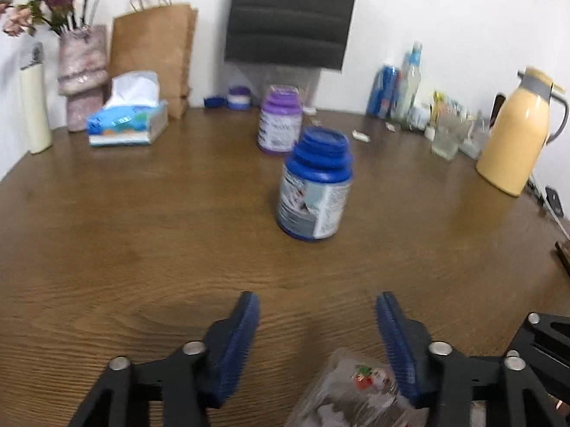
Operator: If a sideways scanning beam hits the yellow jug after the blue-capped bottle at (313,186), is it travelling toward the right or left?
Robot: right
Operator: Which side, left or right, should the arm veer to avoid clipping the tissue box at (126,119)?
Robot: right
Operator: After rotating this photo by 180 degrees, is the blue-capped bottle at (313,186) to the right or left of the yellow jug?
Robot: right
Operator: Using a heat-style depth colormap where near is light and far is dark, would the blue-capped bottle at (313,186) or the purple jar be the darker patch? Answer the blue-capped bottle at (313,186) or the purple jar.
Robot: the purple jar
